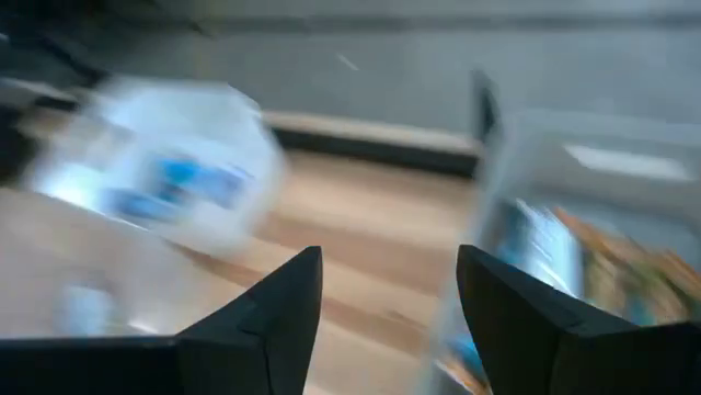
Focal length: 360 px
### From this vantage point, how far off is the spot at pixel 330,43?
[A] 71.9 cm
[B] 268.4 cm
[C] 173.0 cm
[D] 111.6 cm
[C]

### What is the distance between the camera and the spot at pixel 537,327?
[A] 4.0 cm
[B] 2.5 cm
[C] 6.5 cm
[C]

### How far is the spot at pixel 330,43 away from the spot at pixel 446,295?
[A] 243.7 cm
[B] 346.3 cm
[C] 171.6 cm
[C]

### Could you check which is nearer to the camera, the spot at pixel 220,108 or the spot at pixel 177,232?
[A] the spot at pixel 220,108
[B] the spot at pixel 177,232
[B]

### From the camera, how far is the spot at pixel 242,286?
[A] 28.1 cm
[B] 13.4 cm
[A]

### What's the distance to the spot at pixel 446,295 from the camera position?
[A] 23.3 cm
[B] 12.8 cm
[A]

### If you measured straight from the spot at pixel 412,24 to the spot at pixel 220,108 with a ruler, what would you get?
[A] 255.4 cm
[B] 150.8 cm
[B]

### What is the distance between the spot at pixel 242,286 and the spot at pixel 537,327, measured point to point?
[A] 25.3 cm
[B] 12.6 cm
[A]

